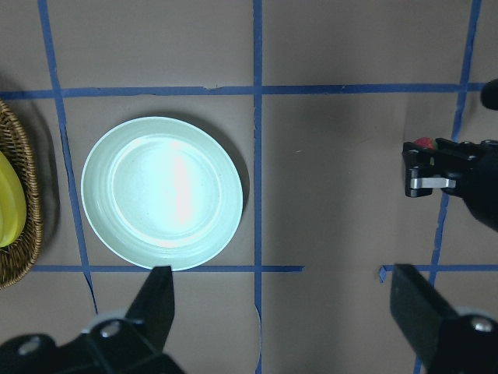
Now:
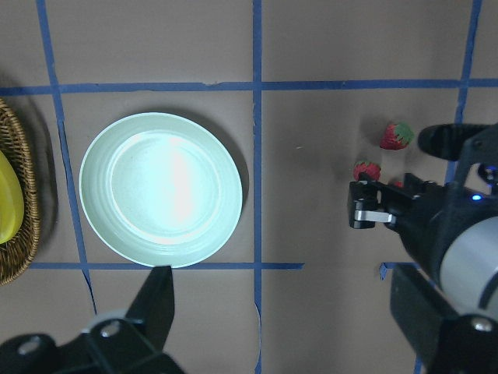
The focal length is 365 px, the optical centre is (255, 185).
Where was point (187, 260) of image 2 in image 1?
[187, 263]
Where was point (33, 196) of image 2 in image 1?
[35, 200]
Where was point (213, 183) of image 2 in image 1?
[214, 186]
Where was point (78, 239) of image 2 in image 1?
[80, 242]
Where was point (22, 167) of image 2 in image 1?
[24, 170]
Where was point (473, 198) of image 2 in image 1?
moved
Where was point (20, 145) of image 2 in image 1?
[23, 149]
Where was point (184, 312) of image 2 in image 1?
[185, 315]
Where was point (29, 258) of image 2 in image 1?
[31, 261]
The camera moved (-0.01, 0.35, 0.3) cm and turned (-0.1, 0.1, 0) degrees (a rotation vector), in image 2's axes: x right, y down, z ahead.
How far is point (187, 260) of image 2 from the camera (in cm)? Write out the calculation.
Same point in image 1: (187, 263)
Lens distortion: small
Corrected for the turn = (187, 263) rotated by (0.1, -0.1, 0) degrees = (186, 262)
Parallax in y = 262 - 260 = 2 px, too small to triangulate
Estimated depth ~ 46.3 cm
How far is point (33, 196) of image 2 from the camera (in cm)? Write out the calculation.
Same point in image 1: (35, 200)
Lens distortion: small
Corrected for the turn = (35, 200) rotated by (0.1, -0.1, 0) degrees = (34, 199)
Parallax in y = 199 - 196 = 3 px, too small to triangulate
Estimated depth ~ 42.7 cm
